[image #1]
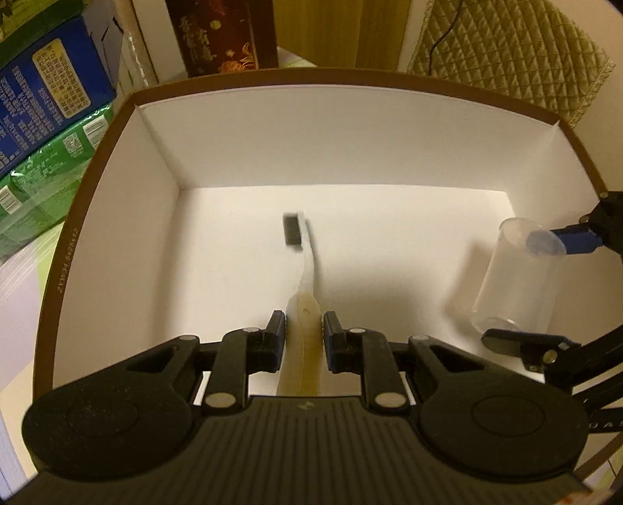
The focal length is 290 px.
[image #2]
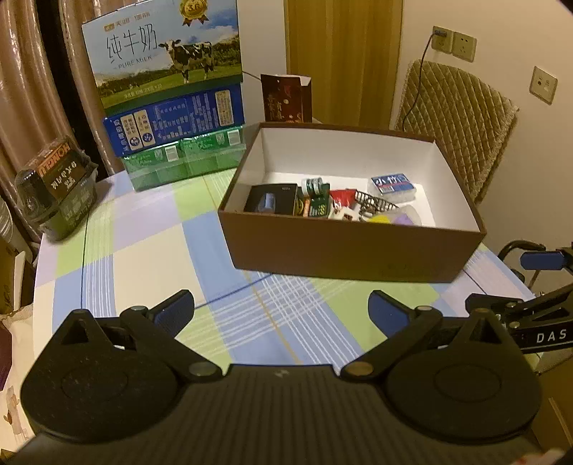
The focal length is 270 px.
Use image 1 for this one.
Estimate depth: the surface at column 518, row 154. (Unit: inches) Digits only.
7.9
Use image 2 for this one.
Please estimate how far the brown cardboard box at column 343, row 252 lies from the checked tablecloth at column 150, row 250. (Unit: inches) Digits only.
12.5
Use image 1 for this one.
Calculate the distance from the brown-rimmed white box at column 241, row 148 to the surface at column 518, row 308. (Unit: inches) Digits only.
8.4
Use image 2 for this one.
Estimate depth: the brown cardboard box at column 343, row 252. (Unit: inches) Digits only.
12.8
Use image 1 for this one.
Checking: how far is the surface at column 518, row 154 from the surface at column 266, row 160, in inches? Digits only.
8.8
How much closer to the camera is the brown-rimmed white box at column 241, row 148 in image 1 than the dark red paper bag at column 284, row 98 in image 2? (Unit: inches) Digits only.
13.9
